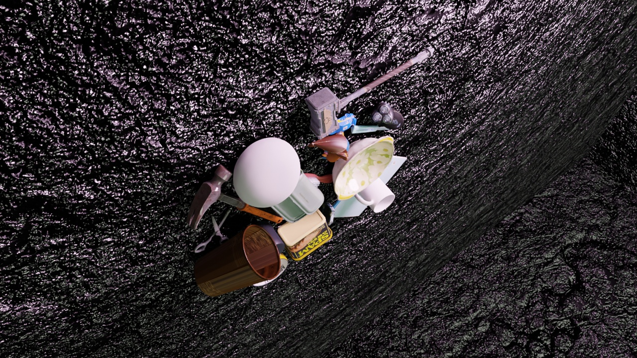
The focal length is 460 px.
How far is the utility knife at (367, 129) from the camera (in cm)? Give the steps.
Edge pixels: (351, 131), (388, 128)
Real size parallel to the image plane: about 9.3 cm
Size in the image = sqrt((388 - 351)^2 + (131 - 128)^2) = 37 px
Depth = focal length * real size / size in the image = 460 * 9.3 / 37 = 115.6 cm
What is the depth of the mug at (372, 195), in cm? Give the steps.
Edge pixels: (361, 203), (385, 184)
Real size parallel to the image plane: about 8.6 cm
Size in the image = sqrt((385 - 361)^2 + (203 - 184)^2) = 31 px
Depth = focal length * real size / size in the image = 460 * 8.6 / 31 = 127.6 cm
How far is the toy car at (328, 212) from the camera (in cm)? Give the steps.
Edge pixels: (323, 203), (333, 221)
Real size parallel to the image plane: about 5.9 cm
Size in the image = sqrt((333 - 323)^2 + (221 - 203)^2) = 21 px
Depth = focal length * real size / size in the image = 460 * 5.9 / 21 = 129.2 cm
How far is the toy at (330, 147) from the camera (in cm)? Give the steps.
Edge pixels: (307, 146), (343, 134)
Real size parallel to the image plane: about 8.8 cm
Size in the image = sqrt((343 - 307)^2 + (146 - 134)^2) = 38 px
Depth = focal length * real size / size in the image = 460 * 8.8 / 38 = 106.5 cm
